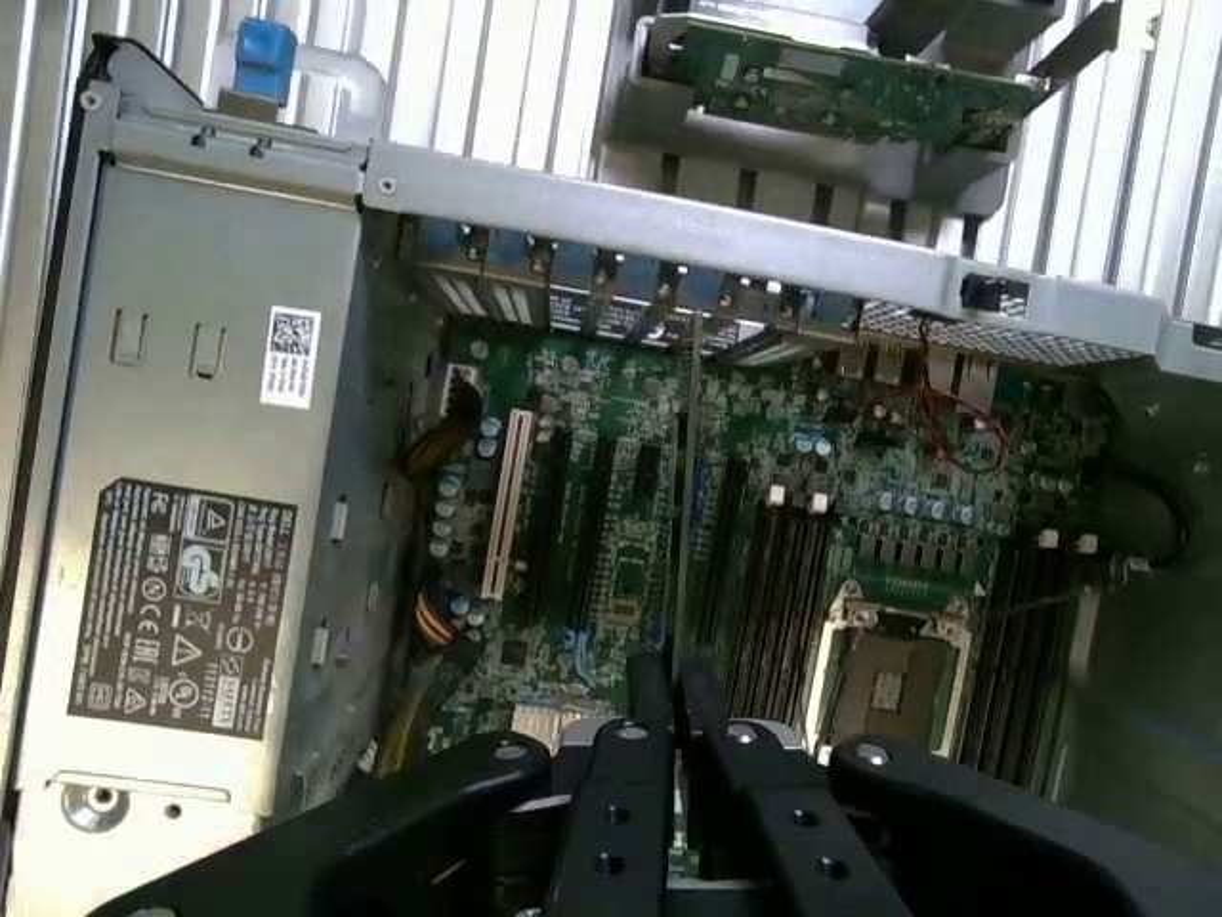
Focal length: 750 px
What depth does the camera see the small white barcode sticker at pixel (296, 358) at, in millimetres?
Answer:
197 millimetres.
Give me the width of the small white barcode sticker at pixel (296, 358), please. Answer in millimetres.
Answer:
13 millimetres.
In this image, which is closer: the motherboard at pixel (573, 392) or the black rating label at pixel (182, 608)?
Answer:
The black rating label.
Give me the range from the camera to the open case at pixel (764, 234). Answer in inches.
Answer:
7.9 inches.
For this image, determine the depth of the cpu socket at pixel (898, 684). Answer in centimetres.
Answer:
37.0 centimetres.
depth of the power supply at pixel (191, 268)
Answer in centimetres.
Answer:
19.3 centimetres.
